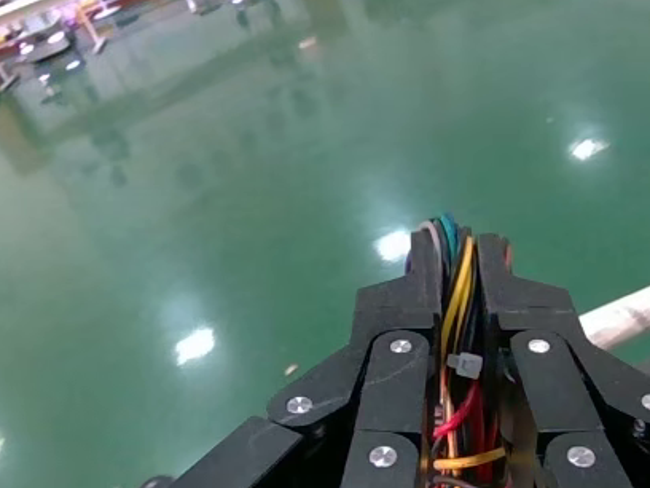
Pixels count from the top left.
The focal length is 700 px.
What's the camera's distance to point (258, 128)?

382.6 cm

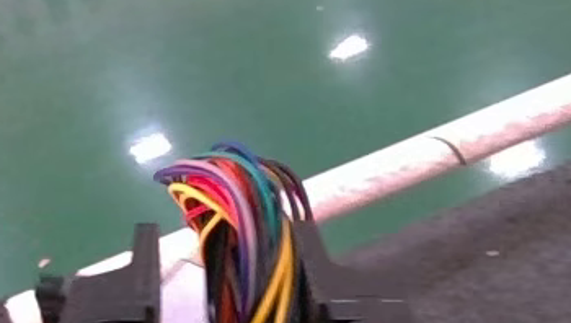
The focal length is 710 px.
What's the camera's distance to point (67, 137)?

243.0 cm

